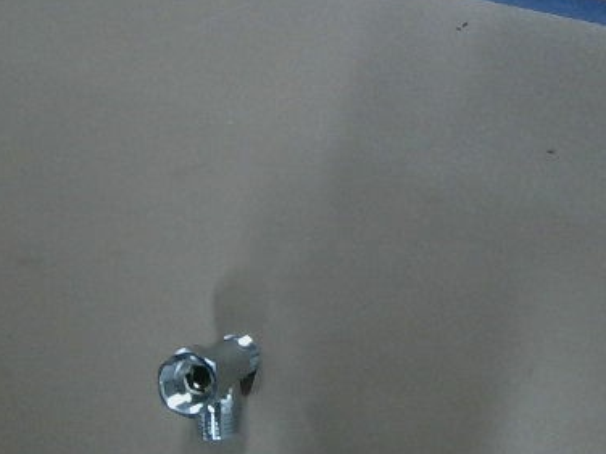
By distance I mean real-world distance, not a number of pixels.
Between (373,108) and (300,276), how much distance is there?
0.266 ft

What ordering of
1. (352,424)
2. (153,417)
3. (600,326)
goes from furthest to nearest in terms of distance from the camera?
(153,417), (352,424), (600,326)

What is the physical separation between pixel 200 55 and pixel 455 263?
149 mm

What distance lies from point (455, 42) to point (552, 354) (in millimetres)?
139

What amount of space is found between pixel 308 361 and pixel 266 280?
4.1 cm

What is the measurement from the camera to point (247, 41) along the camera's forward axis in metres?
0.340

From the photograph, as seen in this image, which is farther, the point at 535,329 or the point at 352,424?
the point at 352,424

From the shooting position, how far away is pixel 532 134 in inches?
12.14

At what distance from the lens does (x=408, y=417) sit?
323 mm

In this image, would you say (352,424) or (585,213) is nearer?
(585,213)

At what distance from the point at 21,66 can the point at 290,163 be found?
5.58 inches

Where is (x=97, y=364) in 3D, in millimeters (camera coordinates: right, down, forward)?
(-97, 65, 360)

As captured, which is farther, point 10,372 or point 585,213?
point 10,372

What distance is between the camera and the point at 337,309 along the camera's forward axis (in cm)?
33.1

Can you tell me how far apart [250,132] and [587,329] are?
0.170 metres

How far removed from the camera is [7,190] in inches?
14.62

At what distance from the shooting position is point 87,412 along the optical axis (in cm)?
36.2

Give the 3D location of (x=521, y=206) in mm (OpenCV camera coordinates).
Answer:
(92, -9, 310)

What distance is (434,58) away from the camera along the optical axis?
0.318 m

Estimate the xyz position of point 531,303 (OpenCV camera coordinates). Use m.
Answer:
(0.096, 0.032, 0.309)

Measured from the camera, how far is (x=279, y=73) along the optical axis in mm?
336

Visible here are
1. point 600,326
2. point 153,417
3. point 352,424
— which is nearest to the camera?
point 600,326

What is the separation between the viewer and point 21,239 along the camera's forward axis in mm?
370
